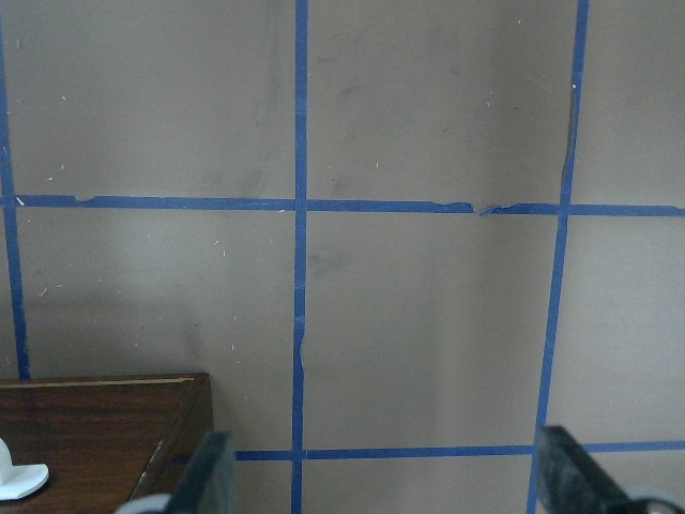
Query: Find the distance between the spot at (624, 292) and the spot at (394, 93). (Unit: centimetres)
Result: That's roughly 29 cm.
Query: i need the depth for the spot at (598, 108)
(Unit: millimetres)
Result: The spot at (598, 108) sits about 434 mm away.
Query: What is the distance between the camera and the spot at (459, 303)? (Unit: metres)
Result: Maybe 0.46 m.
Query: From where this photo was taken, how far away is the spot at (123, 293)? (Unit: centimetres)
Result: Its depth is about 44 cm.
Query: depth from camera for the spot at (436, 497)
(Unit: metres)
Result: Somewhere near 0.50 m.
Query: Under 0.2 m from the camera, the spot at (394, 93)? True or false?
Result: False.
